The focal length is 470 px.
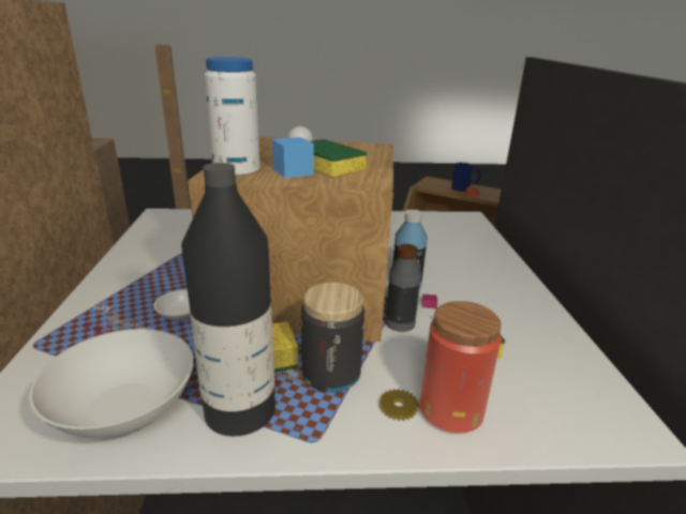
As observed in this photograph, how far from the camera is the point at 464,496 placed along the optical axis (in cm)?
153.6

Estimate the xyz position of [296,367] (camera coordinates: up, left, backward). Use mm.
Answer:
(-156, 66, -667)

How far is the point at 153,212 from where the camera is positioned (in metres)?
1.186

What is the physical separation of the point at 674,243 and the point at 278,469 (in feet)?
1.948

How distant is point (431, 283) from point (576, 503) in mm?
490

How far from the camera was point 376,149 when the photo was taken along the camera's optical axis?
33.31 inches

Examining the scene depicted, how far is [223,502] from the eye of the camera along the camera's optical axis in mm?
1492

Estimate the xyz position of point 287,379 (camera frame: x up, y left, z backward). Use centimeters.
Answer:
(-16.7, 7.5, -64.8)

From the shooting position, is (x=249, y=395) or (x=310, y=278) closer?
(x=249, y=395)

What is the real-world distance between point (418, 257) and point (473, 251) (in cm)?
24.8

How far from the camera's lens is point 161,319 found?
0.766 m

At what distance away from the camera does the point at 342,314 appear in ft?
1.878

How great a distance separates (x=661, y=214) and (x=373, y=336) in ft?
1.465

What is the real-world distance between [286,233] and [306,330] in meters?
0.146

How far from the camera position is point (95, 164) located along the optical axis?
3.786ft

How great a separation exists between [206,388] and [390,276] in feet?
1.056

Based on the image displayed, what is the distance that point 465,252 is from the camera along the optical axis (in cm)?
103.5

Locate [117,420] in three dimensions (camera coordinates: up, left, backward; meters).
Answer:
(-0.196, 0.270, -0.568)

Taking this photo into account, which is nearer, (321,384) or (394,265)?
(321,384)

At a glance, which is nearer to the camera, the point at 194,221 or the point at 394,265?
the point at 194,221

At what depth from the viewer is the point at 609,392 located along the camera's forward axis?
64.8 centimetres

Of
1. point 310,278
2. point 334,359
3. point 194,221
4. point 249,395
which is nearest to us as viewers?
point 194,221

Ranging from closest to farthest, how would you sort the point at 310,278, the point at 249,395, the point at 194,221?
the point at 194,221
the point at 249,395
the point at 310,278
